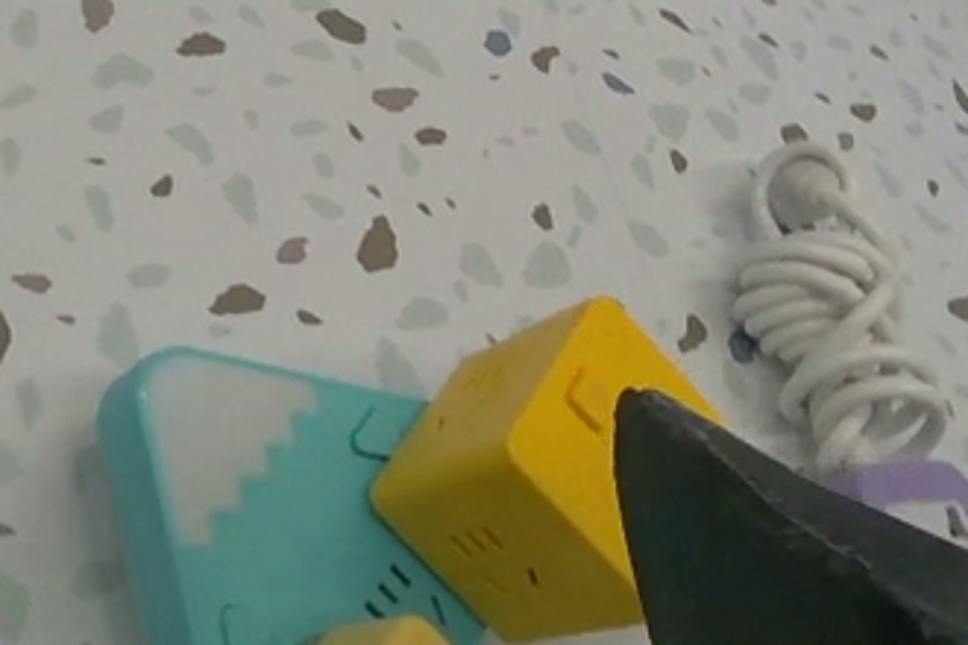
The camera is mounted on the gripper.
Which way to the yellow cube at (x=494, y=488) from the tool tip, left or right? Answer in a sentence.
I'm going with right.
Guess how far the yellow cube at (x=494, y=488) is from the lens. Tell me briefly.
Roughly 262 millimeters from the viewpoint.
